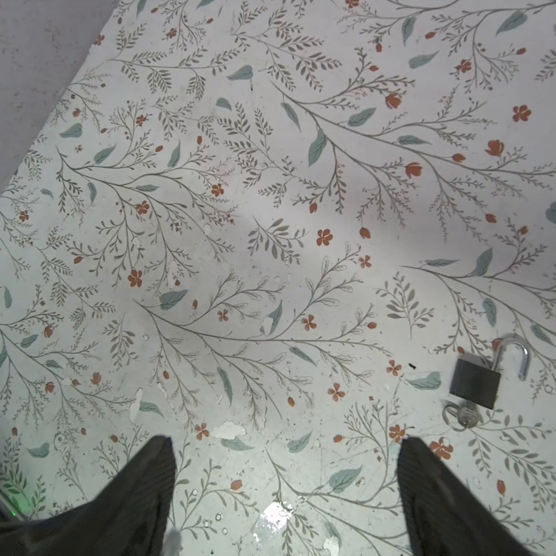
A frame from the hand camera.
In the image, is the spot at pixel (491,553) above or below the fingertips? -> below
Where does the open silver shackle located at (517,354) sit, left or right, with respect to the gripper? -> right
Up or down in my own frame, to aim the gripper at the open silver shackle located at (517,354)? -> down
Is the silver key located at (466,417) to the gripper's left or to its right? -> right
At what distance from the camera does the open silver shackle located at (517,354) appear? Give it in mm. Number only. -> 266
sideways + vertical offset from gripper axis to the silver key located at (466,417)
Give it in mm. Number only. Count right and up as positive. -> 148, -127
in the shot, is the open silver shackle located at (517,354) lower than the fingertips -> no
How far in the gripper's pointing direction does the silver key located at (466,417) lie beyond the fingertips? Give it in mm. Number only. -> 119
